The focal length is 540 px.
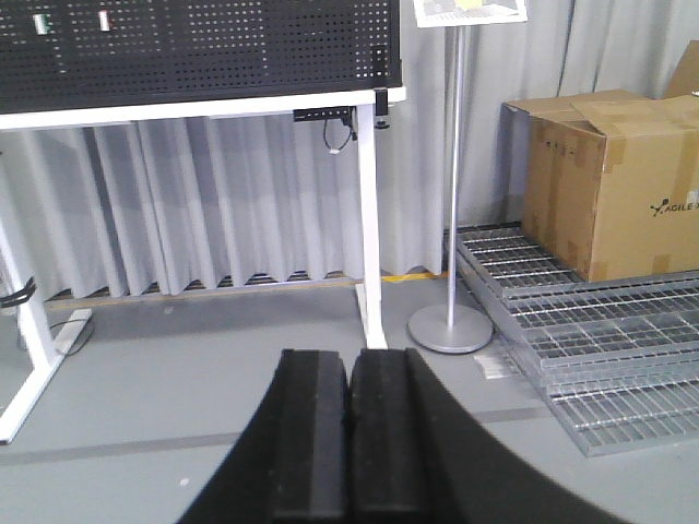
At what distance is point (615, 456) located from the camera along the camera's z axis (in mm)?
1281

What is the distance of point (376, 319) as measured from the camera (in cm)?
172.9

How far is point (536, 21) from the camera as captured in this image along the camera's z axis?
1962 millimetres

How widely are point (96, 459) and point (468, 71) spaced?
1.722 m

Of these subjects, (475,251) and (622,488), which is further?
(475,251)

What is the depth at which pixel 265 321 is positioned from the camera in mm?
1912

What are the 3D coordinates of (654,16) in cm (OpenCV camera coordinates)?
(110.6, -82.5, 196.9)

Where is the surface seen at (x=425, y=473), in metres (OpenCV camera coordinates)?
(0.012, 0.035, 0.082)

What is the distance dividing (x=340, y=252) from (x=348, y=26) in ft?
3.599

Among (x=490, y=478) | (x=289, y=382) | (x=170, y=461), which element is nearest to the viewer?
(x=490, y=478)

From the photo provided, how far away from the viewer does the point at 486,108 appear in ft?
6.813

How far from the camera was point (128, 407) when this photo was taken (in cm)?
152.7

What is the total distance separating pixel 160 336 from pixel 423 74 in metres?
1.278

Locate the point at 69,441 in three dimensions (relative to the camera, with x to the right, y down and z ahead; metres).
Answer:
(-0.729, 0.515, 1.418)

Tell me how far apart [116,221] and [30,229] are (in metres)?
0.333

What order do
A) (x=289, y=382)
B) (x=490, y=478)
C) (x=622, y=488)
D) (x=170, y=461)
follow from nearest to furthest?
(x=490, y=478) → (x=289, y=382) → (x=622, y=488) → (x=170, y=461)

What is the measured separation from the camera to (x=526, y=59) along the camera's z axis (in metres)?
2.021

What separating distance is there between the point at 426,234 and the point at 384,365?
2.017 m

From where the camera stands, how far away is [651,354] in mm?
1458

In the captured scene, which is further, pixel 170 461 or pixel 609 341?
pixel 609 341

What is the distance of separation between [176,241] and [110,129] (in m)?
0.454

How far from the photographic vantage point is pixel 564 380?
145.4cm

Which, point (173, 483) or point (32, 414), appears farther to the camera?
point (32, 414)
